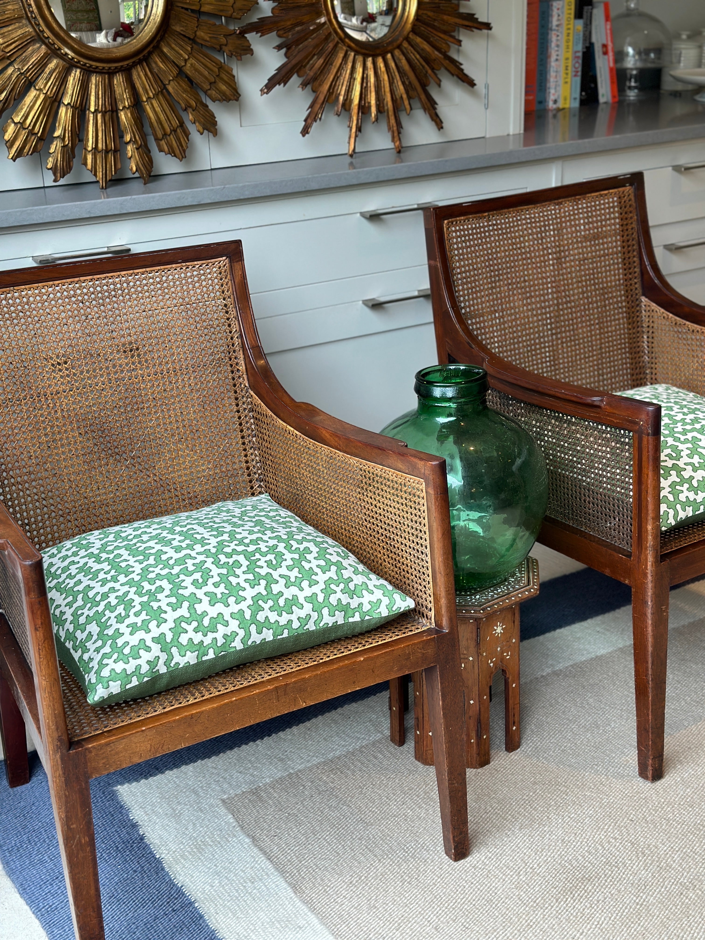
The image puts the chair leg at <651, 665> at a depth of 2.5 m.
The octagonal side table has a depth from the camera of 2.5 m.
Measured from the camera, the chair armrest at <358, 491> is 2.4 m away.
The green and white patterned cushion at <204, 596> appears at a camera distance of 2.2 m.
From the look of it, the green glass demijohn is 2.4 m from the camera.
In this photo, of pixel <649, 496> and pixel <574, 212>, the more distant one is pixel <574, 212>.
